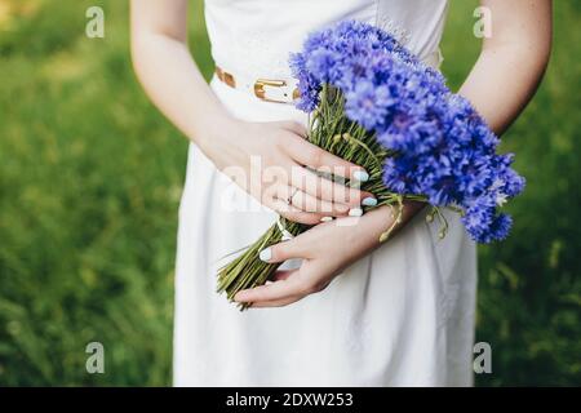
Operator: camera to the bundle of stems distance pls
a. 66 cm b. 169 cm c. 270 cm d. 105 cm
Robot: d. 105 cm
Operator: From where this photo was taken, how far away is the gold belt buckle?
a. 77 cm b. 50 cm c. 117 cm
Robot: c. 117 cm
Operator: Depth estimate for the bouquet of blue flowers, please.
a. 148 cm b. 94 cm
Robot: b. 94 cm
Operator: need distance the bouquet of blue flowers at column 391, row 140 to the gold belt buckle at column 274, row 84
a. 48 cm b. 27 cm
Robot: b. 27 cm
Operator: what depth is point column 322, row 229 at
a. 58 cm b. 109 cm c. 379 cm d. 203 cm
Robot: b. 109 cm
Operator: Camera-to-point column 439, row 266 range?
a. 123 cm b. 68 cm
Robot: a. 123 cm
